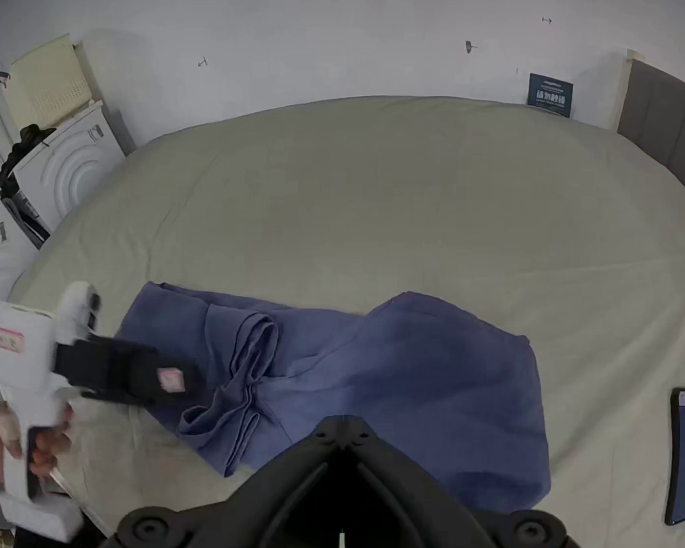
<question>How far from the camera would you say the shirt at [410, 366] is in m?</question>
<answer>About 0.167 m from the camera.</answer>
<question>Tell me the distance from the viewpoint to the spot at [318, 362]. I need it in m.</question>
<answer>Close to 0.197 m.</answer>
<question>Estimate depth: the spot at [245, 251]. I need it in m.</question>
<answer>It's roughly 0.343 m from the lens.</answer>
